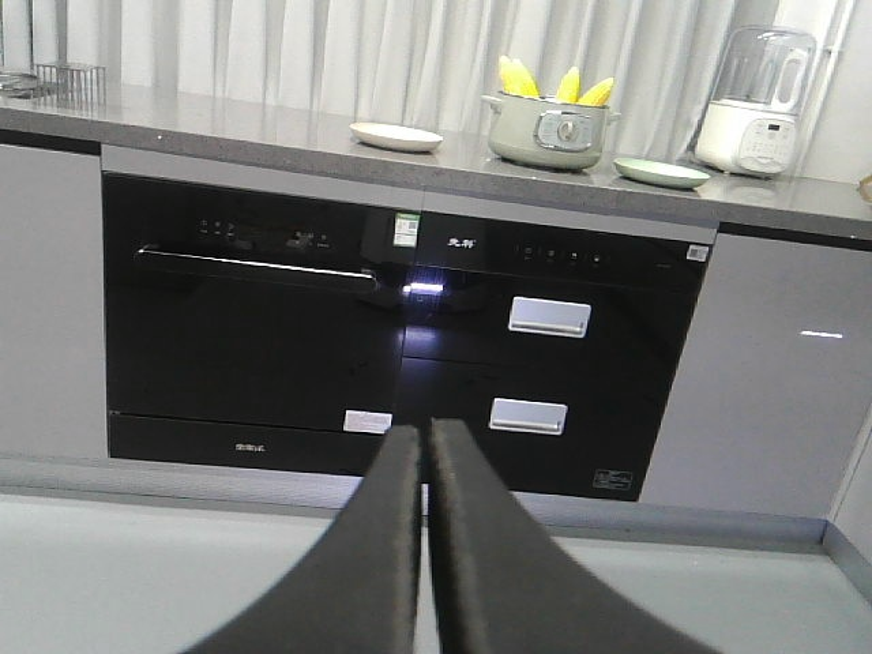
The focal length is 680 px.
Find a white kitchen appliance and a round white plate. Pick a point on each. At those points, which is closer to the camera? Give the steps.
White kitchen appliance: at (752, 115), depth ~ 169.9 cm
Round white plate: at (410, 142), depth ~ 134.8 cm
Depths: 134.8 < 169.9
Answer: round white plate
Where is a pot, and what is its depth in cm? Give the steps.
Pixel: (547, 132)
Opposite edges: (491, 125), (602, 139)
Size in the image = sqrt((602 - 491)**2 + (139 - 125)**2) = 112 px
True size ~ 22.9 cm
Depth = focal length * true size / size in the image = 680 * 22.9 / 112 = 139.0 cm
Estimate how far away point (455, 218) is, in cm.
131.4
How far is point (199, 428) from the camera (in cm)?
143.2
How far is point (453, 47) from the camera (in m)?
1.81
